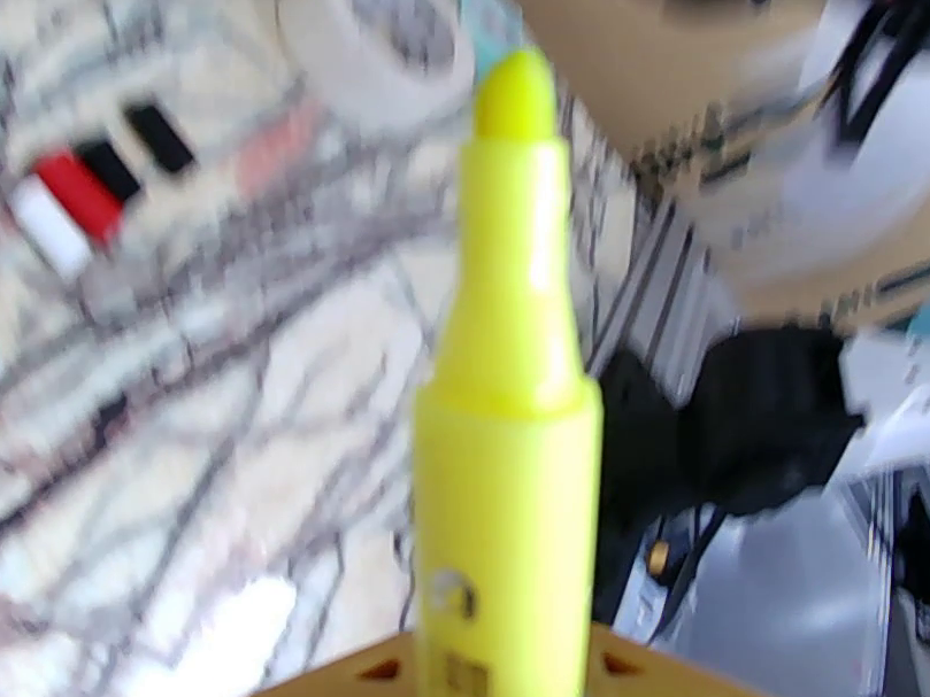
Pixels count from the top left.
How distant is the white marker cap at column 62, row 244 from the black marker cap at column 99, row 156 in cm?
4.1 centimeters
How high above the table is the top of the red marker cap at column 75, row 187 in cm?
1.6 centimeters
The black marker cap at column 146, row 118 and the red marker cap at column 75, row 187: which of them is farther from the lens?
the black marker cap
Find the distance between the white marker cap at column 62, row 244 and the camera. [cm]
23.1 centimeters
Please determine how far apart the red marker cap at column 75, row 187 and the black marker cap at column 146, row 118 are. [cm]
5.1 centimeters
